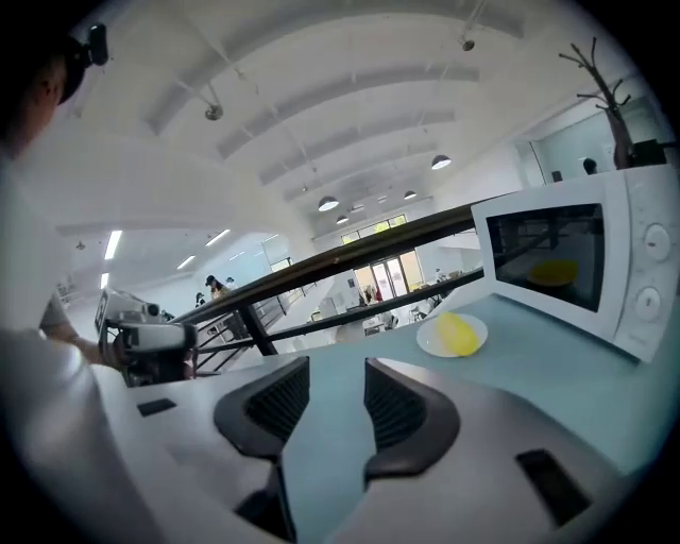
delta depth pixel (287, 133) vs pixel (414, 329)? About 2.11 m further away.
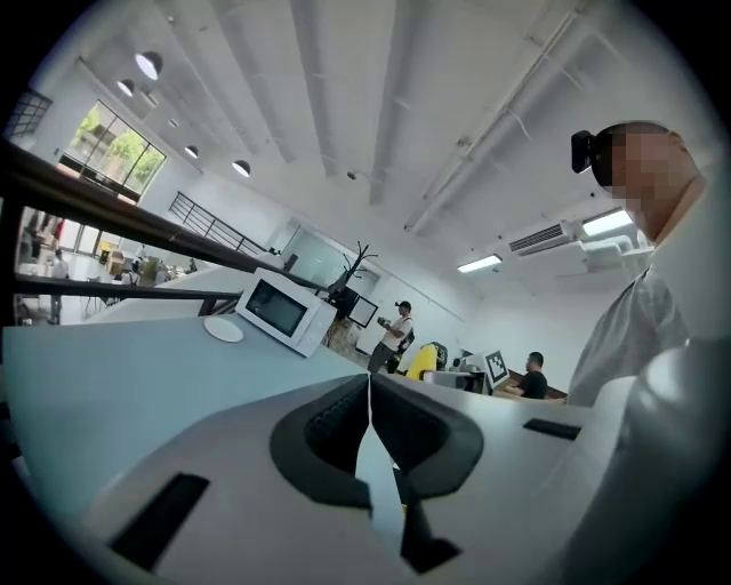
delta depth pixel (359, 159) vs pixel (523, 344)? About 0.62 m further away.
